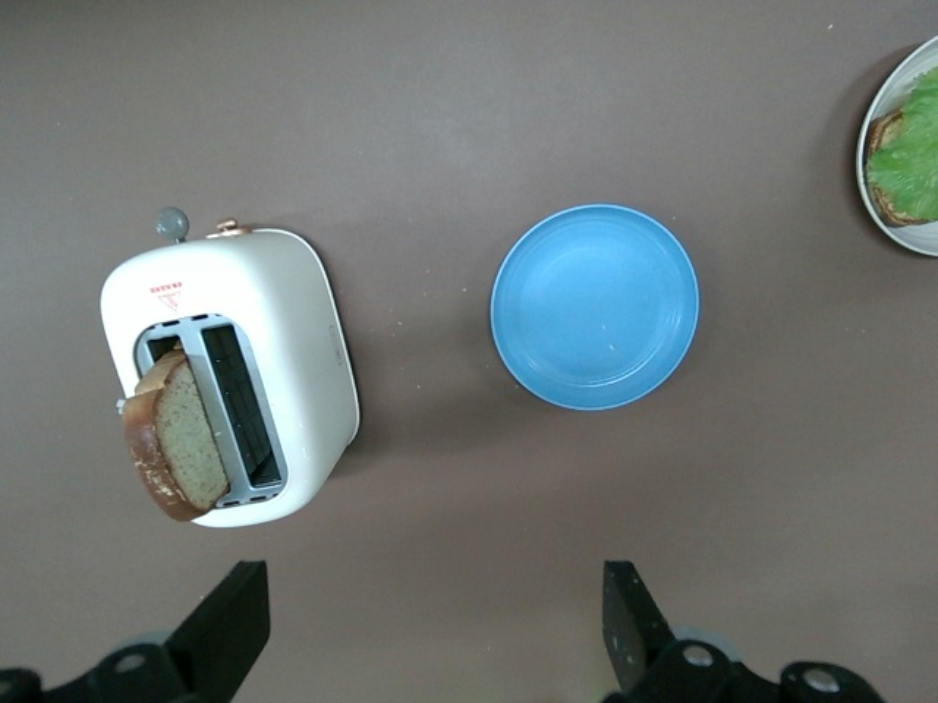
Would you mind estimating how wide the blue plate at (x=594, y=296) is? -> ~7.7 in
Which is the closer of the two, the blue plate at (x=594, y=296) or the toaster at (x=239, y=296)? -> the toaster
